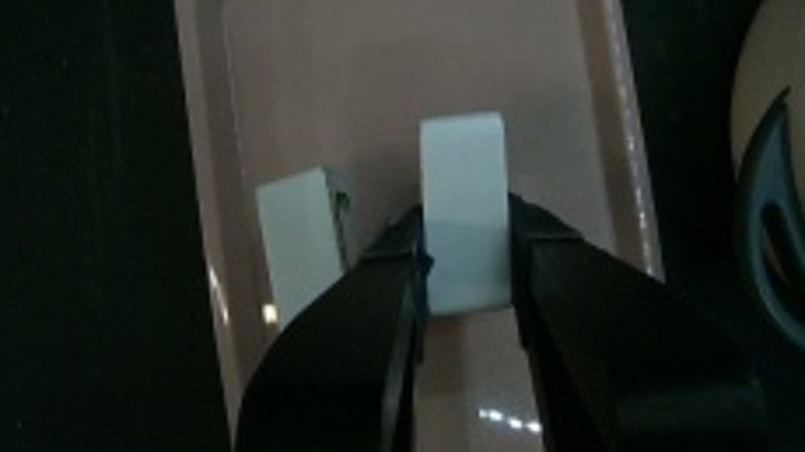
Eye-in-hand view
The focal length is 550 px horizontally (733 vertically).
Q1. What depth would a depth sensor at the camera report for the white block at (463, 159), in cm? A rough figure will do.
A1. 13 centimeters.

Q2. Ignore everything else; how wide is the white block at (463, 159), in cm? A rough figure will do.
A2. 2 centimeters.

